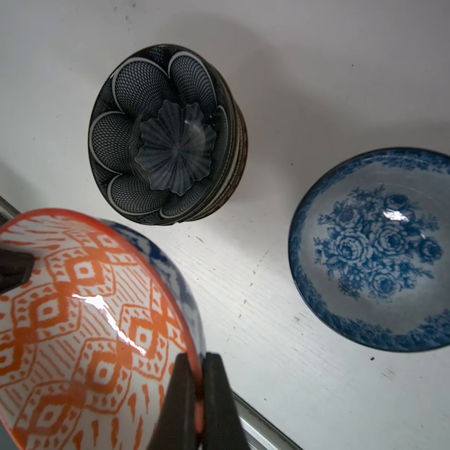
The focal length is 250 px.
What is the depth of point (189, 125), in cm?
20.8
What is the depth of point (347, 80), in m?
0.220
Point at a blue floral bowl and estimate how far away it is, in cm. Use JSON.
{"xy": [405, 246], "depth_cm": 19.4}
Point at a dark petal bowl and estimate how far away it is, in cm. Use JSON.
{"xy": [167, 128], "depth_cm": 21.7}
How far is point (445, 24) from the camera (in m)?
0.194
